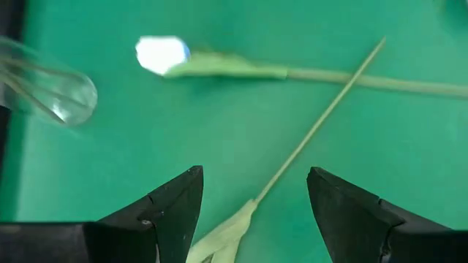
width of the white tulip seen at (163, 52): 1.9 in
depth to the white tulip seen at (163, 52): 8.6 in
